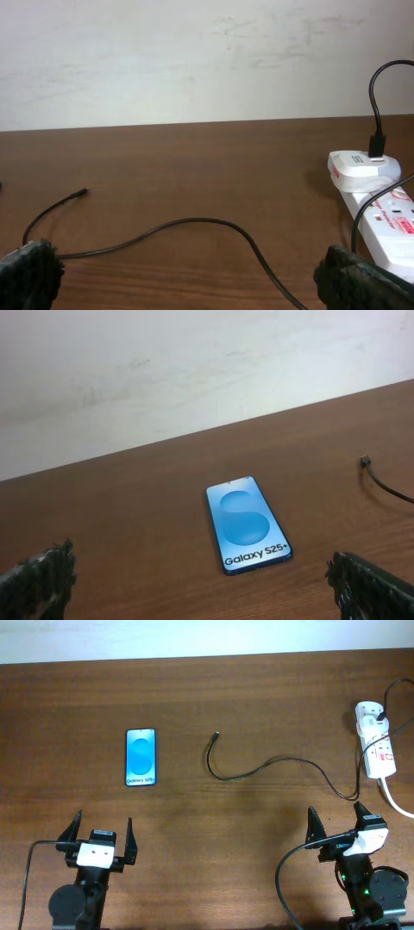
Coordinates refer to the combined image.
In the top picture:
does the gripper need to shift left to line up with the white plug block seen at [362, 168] no
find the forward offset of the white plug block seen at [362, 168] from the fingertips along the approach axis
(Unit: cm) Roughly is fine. 22
